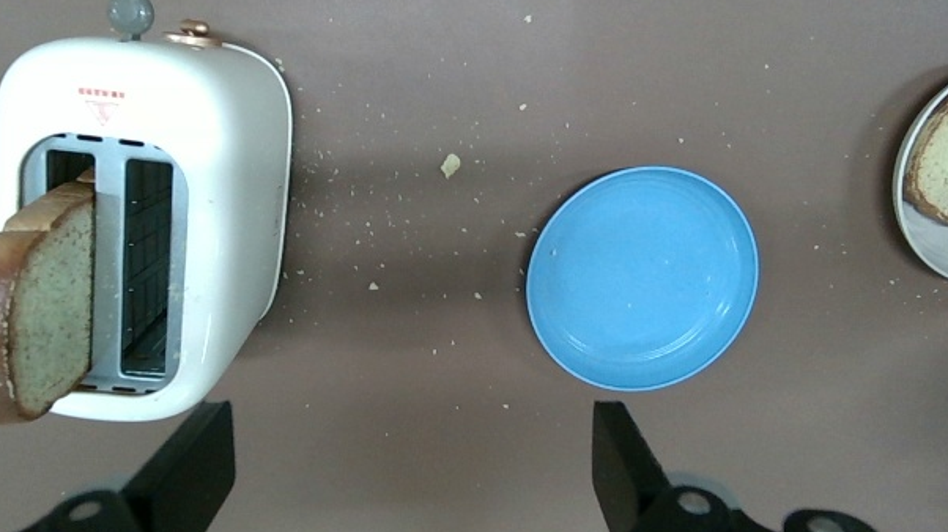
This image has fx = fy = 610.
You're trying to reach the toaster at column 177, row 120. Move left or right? The toaster at column 177, row 120? left.
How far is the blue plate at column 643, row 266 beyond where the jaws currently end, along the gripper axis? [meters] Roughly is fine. 0.36 m or so.
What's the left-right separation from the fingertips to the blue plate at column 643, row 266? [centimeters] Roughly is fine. It comes to 17 cm to the right.
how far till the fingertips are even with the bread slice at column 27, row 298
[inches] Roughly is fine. Around 5 in to go.
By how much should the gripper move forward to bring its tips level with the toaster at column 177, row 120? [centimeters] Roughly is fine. 17 cm along the approach axis.
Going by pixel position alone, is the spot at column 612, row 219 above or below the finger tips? In the image, the spot at column 612, row 219 is above the finger tips.
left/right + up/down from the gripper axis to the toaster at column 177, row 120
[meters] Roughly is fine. The gripper should go 0.14 m to the left and 0.08 m up.
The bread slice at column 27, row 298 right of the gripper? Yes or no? No.
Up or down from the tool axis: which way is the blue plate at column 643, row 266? It's down.
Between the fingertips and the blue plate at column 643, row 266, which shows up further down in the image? In the image, the fingertips appear further down.
